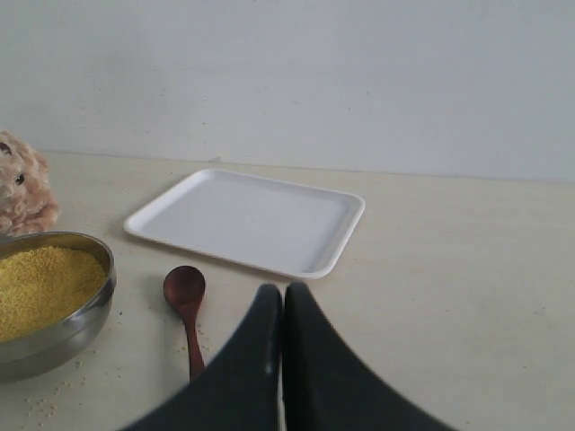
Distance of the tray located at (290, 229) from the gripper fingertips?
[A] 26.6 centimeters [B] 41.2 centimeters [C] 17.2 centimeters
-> B
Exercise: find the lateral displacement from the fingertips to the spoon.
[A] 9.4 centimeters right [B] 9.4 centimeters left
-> B
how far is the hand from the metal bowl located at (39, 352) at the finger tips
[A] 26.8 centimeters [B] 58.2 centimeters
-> A
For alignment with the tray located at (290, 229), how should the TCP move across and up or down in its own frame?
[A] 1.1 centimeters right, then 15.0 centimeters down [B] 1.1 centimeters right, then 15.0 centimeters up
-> A
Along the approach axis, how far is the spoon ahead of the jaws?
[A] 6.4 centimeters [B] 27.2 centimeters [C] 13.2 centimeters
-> B
